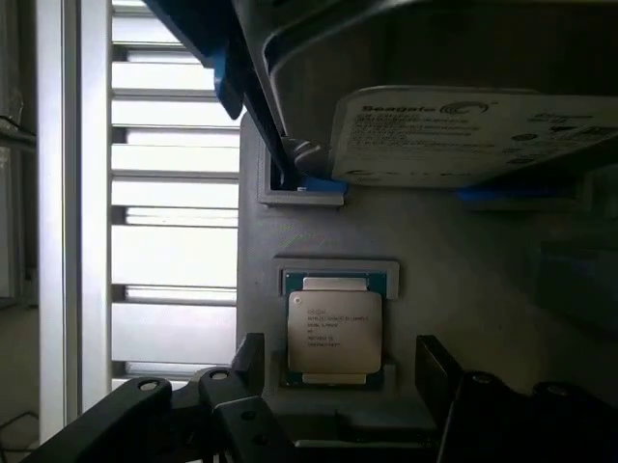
If the cpu were turned to face away from the hard drive, which way would it face in the image, right or left?
=> Left
If I want a cropped picture showing the cpu without the hard drive, should I cut from the right or left side?
=> Right
If fog creeps into the image from the top edge, which of the hard drive or the cpu is swallowed first?
=> The hard drive
